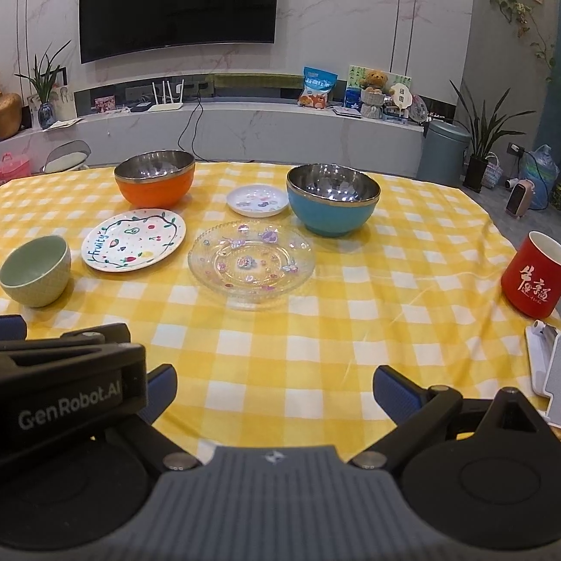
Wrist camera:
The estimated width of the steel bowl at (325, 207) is 4.5 in.
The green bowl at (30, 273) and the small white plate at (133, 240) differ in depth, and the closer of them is the green bowl.
